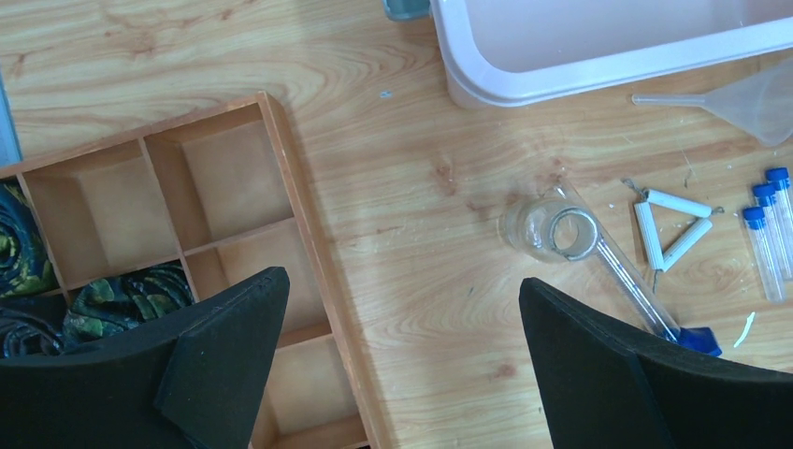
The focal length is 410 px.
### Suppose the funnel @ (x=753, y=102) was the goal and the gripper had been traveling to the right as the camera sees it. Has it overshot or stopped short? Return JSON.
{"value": "stopped short"}

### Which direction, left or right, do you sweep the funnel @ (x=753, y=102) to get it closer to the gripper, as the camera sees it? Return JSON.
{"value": "left"}

